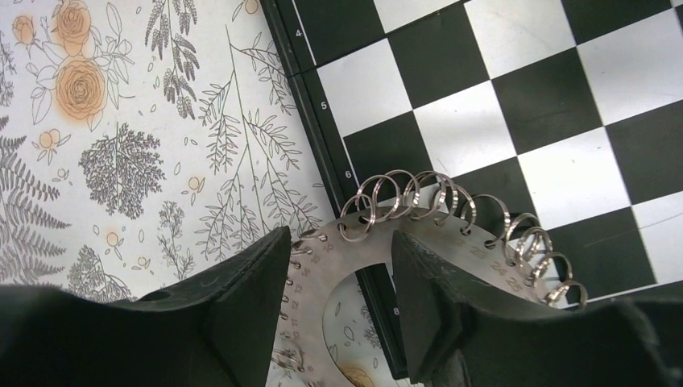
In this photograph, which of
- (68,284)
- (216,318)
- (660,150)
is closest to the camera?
(216,318)

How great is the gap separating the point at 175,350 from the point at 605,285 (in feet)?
0.56

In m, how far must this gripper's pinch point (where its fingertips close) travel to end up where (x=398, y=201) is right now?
0.03

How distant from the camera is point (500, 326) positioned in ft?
0.16

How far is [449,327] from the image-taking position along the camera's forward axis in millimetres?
70

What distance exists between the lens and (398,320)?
0.556ft

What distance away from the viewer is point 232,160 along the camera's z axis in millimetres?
203

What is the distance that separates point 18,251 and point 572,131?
0.35 metres

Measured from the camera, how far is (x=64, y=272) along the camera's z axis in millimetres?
235

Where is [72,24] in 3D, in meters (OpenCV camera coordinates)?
(-0.172, -0.110, 0.218)

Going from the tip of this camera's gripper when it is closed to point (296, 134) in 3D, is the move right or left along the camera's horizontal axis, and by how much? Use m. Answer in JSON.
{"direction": "left", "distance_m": 0.024}

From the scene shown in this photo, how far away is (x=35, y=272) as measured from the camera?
0.788 ft

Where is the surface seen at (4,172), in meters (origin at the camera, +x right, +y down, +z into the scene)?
(-0.236, -0.017, 0.239)

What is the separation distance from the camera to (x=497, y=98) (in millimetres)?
152

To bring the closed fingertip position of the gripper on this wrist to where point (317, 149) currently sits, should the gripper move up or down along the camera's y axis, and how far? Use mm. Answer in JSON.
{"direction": "up", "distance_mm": 42}

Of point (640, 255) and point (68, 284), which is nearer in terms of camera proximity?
point (640, 255)

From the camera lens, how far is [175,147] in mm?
210

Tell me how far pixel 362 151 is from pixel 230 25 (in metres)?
0.11

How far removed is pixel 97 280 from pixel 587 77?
300 millimetres

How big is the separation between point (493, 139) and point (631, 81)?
0.189ft

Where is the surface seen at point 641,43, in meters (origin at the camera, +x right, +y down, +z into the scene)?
(0.121, -0.062, 0.139)

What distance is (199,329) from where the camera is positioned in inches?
2.39

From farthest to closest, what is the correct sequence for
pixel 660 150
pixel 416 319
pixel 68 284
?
pixel 68 284, pixel 660 150, pixel 416 319

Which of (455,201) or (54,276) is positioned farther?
(54,276)

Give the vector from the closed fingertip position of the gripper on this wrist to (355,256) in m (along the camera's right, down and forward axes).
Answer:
(0.008, 0.010, 0.017)

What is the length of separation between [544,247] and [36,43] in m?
0.32

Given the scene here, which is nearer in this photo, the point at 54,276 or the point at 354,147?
the point at 354,147
